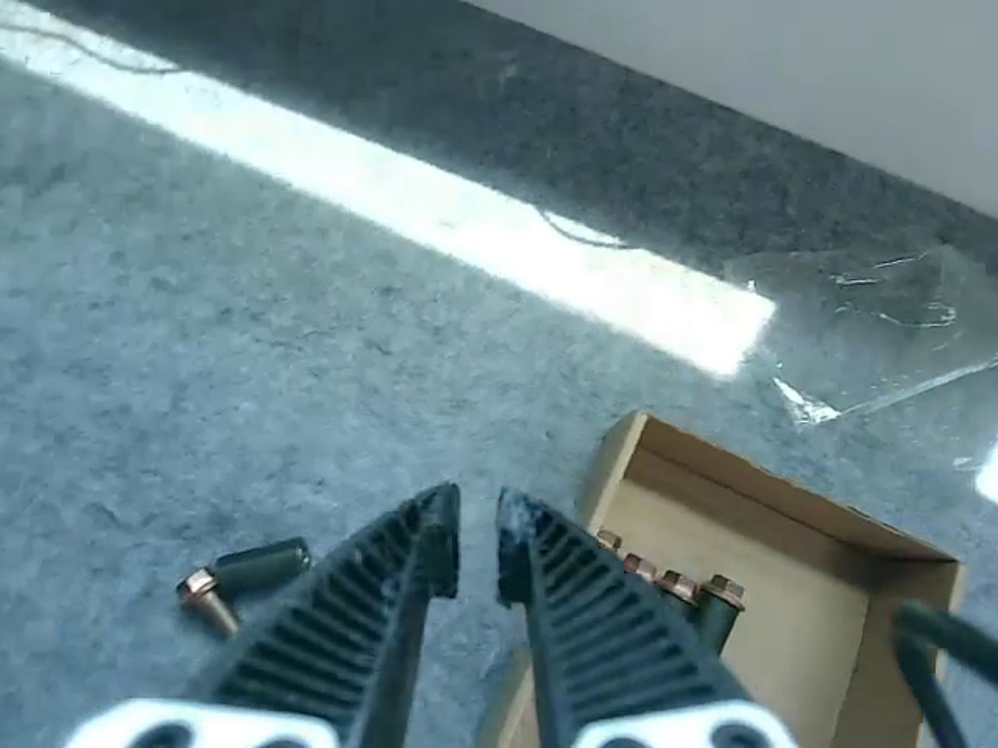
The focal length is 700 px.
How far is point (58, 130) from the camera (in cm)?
34.1
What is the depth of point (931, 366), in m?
0.365
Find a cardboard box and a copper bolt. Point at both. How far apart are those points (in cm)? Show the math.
Cardboard box: pixel (822, 569), depth ≈ 33.1 cm
Copper bolt: pixel (198, 596), depth ≈ 28.3 cm
Offset across the image ≈ 27.1 cm
Depth offset = 33.1 − 28.3 = 4.8 cm
Total distance = √(offset across the image² + depth offset²) = √(27.1² + 4.8²) = 27.5 cm
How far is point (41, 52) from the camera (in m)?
0.351
